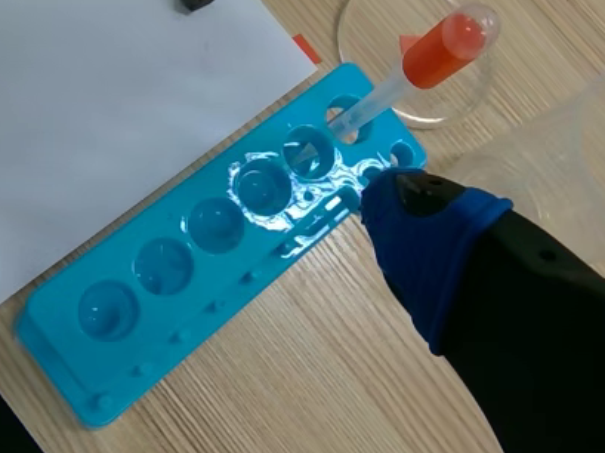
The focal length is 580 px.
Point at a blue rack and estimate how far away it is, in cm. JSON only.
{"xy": [230, 250], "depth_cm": 19.7}
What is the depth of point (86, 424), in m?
0.235
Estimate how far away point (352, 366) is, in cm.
27.1
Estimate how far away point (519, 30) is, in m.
0.351
